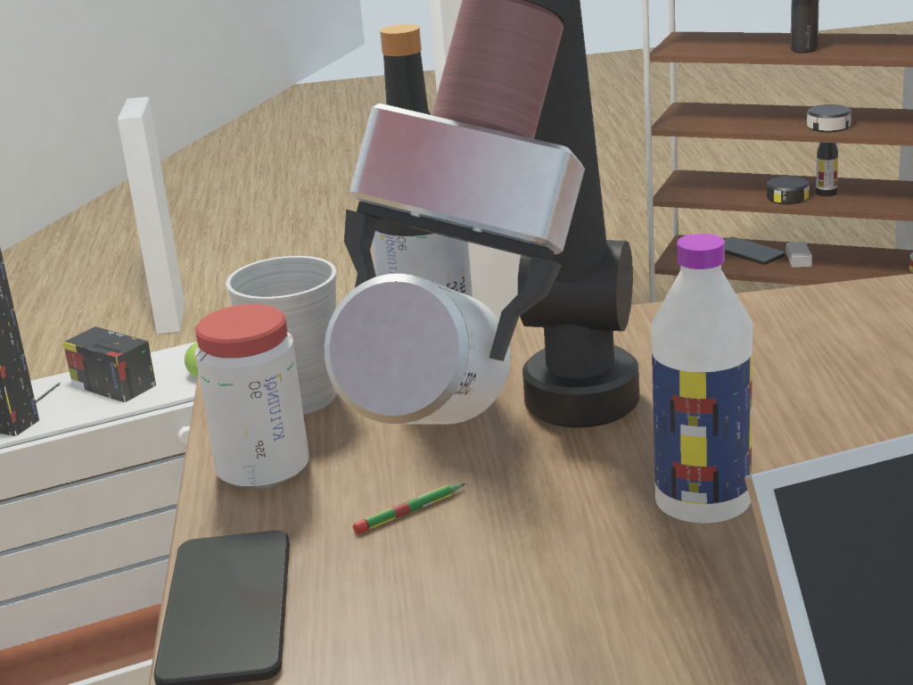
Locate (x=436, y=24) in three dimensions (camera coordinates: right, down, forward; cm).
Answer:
(-3.2, -50.9, 230.3)

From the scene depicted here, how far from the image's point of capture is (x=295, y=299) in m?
1.120

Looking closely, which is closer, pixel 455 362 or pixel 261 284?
pixel 455 362

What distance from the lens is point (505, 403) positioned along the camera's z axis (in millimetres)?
1164

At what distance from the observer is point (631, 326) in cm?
127.9

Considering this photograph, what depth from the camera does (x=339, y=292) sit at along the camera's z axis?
3547 millimetres

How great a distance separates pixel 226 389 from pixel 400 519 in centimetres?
15.6

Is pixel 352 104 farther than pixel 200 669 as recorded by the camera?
Yes

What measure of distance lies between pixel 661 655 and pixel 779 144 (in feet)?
12.025

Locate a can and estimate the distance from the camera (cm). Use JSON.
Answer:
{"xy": [414, 352], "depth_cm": 70.1}

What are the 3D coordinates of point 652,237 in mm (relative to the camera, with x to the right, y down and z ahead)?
(416, -223, 3059)

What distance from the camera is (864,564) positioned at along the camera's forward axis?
676 millimetres

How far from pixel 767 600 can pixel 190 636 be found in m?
0.360

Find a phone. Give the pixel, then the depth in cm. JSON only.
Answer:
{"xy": [226, 610], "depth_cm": 91.8}

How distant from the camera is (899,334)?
1221mm

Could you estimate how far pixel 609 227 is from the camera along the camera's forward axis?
3.806m

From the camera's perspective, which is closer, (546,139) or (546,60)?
(546,60)

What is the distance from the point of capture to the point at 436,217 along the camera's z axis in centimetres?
73.3

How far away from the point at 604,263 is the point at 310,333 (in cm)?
24.1
